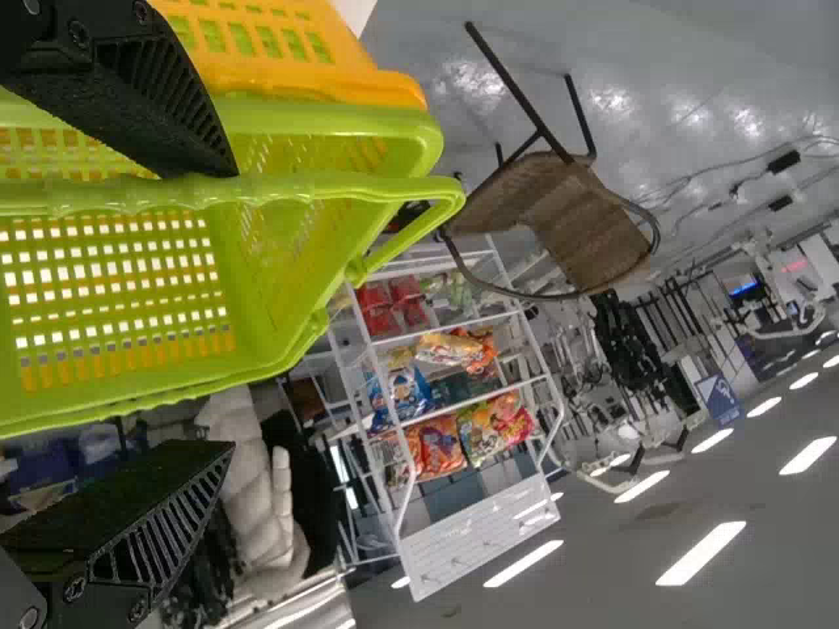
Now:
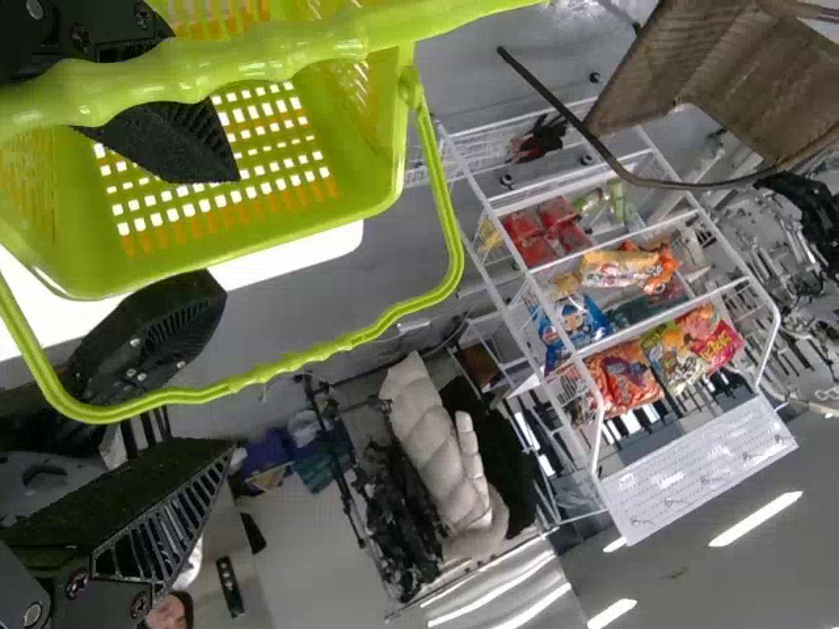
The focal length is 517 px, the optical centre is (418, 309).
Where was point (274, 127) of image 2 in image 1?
[187, 279]
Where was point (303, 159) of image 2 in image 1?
[209, 313]
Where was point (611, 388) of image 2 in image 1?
[424, 456]
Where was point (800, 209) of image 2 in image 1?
[596, 307]
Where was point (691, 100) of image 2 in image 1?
[528, 224]
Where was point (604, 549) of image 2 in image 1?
[392, 585]
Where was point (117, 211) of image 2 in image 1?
[21, 344]
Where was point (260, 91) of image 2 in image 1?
[179, 243]
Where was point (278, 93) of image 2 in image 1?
[195, 248]
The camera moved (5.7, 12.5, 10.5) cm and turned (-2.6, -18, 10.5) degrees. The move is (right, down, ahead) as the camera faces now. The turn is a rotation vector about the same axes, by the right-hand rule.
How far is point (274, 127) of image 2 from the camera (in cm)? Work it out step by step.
Same point in image 1: (187, 279)
Lens distortion: small
Without the rotation = (187, 279) rotated by (2.6, 18, -10.5) degrees = (358, 284)
Disparity in y = 284 - 127 = 157 px
Pixels from centre = 284 - 309 = -25 px
Depth = (focal length · move down - pixels from centre · move ahead) / disparity = (517 · 12.5 - (-25) · 10.5) / 157 = (6462.5 - (-262.5)) / 157 = 6725 / 157 = 42.8 cm
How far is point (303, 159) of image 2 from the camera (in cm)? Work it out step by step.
Same point in image 1: (209, 313)
Lens distortion: small
Without the rotation = (209, 313) rotated by (2.6, 18, -10.5) degrees = (383, 311)
Disparity in y = 311 - 159 = 152 px
Pixels from centre = 311 - 309 = 2 px
Depth = (focal length · move down - pixels from centre · move ahead) / disparity = (517 · 12.5 - 2 · 10.5) / 152 = (6462.5 - 21) / 152 = 6441.5 / 152 = 42.4 cm
